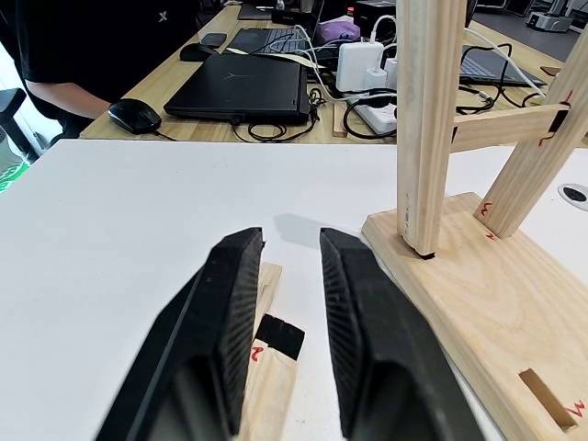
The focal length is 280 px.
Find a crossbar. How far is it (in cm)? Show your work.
Pixel: (502, 125)
Endpoints: (507, 109), (511, 144)
Apparent size = sqrt((511 - 507)^2 + (144 - 109)^2) = 35 px
Physical size ≈ 2.8 cm
Distance = focal length * physical size / apparent size = 280 * 2.8 / 35 = 22.4 cm
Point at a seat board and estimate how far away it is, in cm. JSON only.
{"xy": [460, 275], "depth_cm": 24.1}
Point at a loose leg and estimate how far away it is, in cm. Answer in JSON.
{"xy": [277, 377], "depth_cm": 19.0}
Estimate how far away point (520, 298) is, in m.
0.226
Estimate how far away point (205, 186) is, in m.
0.364
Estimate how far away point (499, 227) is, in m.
0.272
